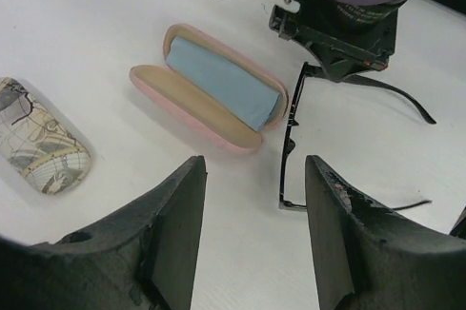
Work out how far the pink case at column 163, row 85 is from the light-blue cloth at column 233, row 87.
(A) 15.2 centimeters
(B) 7.8 centimeters
Answer:
(B) 7.8 centimeters
Teleop here, how wide is the light-blue cloth so I can set the jaws?
(A) 1.0 centimeters
(B) 2.1 centimeters
(C) 9.4 centimeters
(D) 4.4 centimeters
Answer:
(D) 4.4 centimeters
Along its longest axis, how long is the light-blue cloth?
(A) 76.2 centimeters
(B) 24.3 centimeters
(C) 43.0 centimeters
(D) 13.7 centimeters
Answer:
(D) 13.7 centimeters
